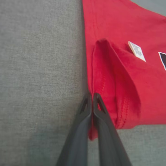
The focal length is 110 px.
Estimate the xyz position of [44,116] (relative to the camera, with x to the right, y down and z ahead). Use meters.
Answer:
(-0.036, 0.031, 0.109)

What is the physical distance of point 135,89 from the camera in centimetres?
12.7

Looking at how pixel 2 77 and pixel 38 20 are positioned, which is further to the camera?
pixel 38 20

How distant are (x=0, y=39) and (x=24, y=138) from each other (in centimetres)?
10.0

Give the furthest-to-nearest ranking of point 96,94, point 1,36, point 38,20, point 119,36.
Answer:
point 119,36
point 38,20
point 1,36
point 96,94

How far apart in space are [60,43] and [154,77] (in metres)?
0.132

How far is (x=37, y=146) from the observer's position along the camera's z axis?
0.328 feet

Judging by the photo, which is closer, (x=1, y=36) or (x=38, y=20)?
(x=1, y=36)

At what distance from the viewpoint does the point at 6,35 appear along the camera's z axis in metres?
0.125

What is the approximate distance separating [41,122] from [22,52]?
7.3 cm

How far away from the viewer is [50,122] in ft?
0.355

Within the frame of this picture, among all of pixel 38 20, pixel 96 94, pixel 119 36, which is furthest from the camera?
pixel 119 36

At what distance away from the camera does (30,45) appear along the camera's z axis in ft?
0.423

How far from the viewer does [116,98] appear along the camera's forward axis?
12.7cm

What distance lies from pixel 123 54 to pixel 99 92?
0.060 m

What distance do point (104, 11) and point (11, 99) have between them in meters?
0.182

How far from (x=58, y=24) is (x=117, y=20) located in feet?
0.328

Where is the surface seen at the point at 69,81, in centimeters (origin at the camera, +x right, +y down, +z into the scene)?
(-1.4, -0.2, 12.7)

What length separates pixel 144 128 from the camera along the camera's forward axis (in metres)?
0.136

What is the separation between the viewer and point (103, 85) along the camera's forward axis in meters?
0.131

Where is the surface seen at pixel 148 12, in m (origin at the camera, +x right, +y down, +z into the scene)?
(0.139, -0.152, 0.230)

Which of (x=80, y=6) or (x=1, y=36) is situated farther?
(x=80, y=6)

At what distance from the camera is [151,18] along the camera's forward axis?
0.735 ft
